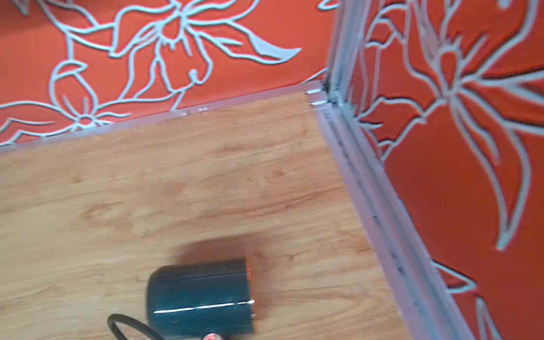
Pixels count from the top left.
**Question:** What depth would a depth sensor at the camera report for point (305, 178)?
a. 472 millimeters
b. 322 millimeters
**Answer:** a

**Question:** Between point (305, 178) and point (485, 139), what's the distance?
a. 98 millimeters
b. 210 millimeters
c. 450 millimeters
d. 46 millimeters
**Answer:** b

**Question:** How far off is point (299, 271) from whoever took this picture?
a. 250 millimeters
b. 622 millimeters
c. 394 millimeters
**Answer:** c

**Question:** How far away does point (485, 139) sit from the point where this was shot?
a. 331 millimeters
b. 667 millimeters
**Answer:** a

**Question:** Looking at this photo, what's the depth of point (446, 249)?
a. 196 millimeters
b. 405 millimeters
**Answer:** b

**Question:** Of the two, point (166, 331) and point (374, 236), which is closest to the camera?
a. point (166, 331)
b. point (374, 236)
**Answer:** a

